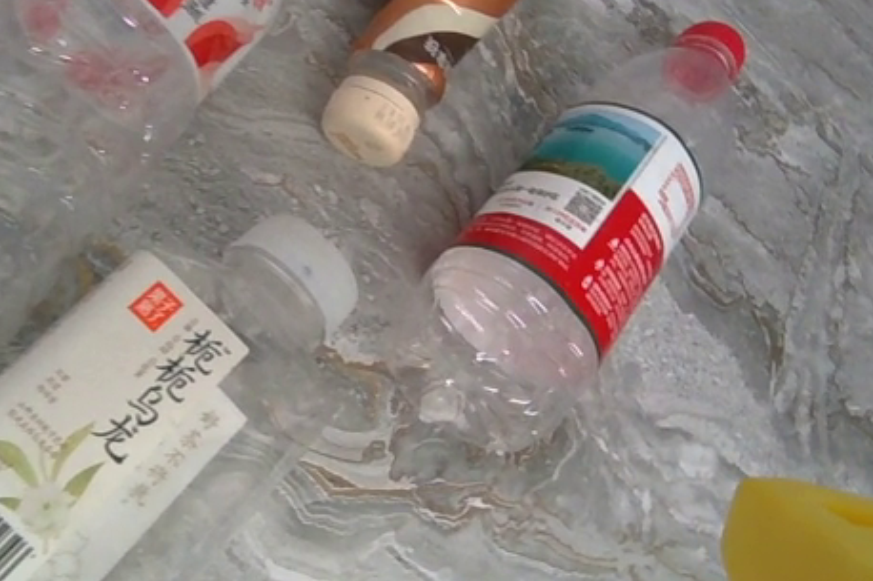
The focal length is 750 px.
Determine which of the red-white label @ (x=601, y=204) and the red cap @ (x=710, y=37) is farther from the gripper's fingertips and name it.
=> The red cap.
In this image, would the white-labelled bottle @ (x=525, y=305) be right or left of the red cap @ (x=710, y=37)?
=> Left.
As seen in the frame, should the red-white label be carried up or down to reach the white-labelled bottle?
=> Down.
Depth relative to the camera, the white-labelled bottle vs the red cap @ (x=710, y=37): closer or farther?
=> Closer.
